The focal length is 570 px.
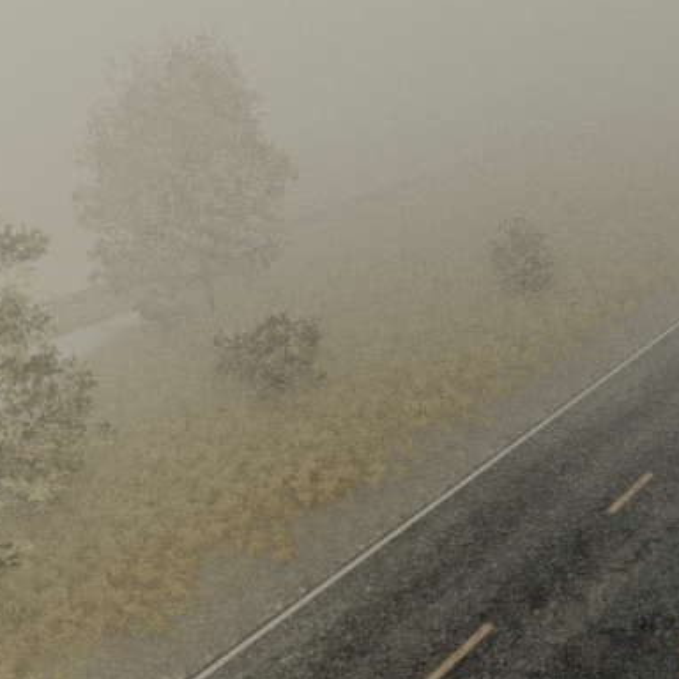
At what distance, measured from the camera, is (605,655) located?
12.3 metres

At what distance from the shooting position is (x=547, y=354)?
81.7 ft

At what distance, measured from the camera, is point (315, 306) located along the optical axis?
32.1 metres

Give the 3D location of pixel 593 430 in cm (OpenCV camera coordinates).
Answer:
(817, 307, 1950)

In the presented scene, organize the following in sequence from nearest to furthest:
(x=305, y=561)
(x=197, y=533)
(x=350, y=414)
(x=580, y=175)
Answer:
(x=305, y=561) → (x=197, y=533) → (x=350, y=414) → (x=580, y=175)

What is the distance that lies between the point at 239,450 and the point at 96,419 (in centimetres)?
794

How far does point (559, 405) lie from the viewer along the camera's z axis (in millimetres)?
21332

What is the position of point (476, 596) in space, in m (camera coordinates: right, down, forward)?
(3.28, 6.31, 13.81)

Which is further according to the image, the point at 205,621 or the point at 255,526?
the point at 255,526

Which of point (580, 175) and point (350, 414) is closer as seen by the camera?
point (350, 414)

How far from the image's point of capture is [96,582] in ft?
49.9

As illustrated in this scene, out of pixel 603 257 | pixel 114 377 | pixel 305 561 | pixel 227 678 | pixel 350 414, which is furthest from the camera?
pixel 603 257

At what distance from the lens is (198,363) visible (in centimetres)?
2763

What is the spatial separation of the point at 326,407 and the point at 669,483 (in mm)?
11483

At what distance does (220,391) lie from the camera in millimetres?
24611

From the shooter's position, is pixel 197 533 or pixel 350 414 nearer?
pixel 197 533

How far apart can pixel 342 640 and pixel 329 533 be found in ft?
12.6

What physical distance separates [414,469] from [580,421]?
5.92 metres

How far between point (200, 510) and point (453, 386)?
36.8 ft

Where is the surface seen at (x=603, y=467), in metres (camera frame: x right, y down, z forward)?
(7.78, 3.91, 17.74)
